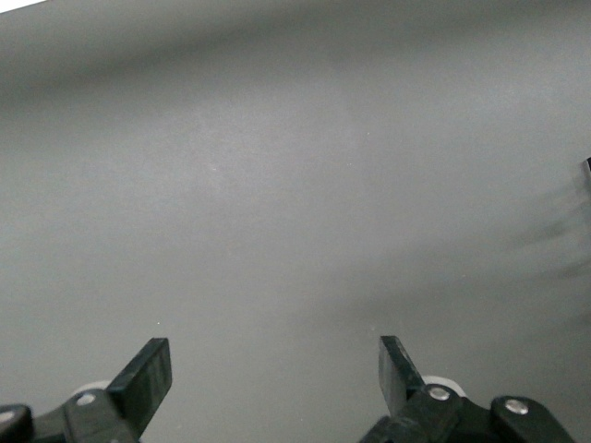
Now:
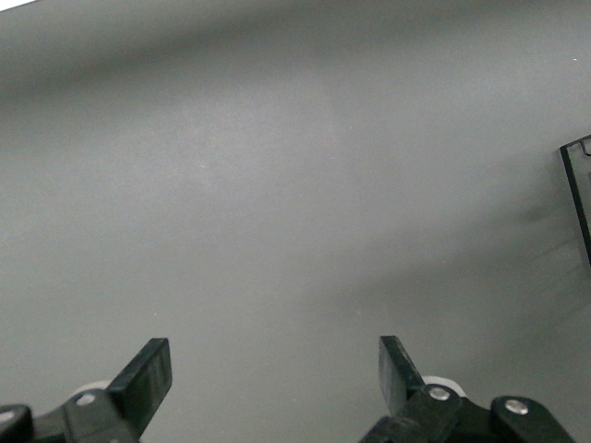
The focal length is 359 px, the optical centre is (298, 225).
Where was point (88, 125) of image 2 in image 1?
[97, 125]
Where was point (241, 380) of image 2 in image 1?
[247, 395]
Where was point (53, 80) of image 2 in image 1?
[63, 78]
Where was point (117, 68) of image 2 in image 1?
[130, 67]
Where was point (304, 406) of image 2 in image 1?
[312, 424]
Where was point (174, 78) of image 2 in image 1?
[187, 79]
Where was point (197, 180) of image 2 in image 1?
[207, 184]
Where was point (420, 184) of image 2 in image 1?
[439, 193]
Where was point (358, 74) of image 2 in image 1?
[378, 78]
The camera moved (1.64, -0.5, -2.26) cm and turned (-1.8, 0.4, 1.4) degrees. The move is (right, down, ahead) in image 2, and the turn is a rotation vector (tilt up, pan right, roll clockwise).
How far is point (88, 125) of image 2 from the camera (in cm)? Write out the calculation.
Match in image 1: (97, 125)
Lens distortion: small
With the camera's turn undone = (97, 125) rotated by (1.8, -0.4, -1.4) degrees = (89, 117)
Disparity in y = 117 - 125 = -8 px, too small to triangulate
Depth by eye ≈ 54.1 cm
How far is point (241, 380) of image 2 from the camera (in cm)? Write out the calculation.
Match in image 1: (247, 395)
Lens distortion: small
With the camera's turn undone = (247, 395) rotated by (1.8, -0.4, -1.4) degrees = (249, 383)
Disparity in x = 249 - 241 = 8 px, too small to triangulate
Depth by eye ≈ 58.9 cm
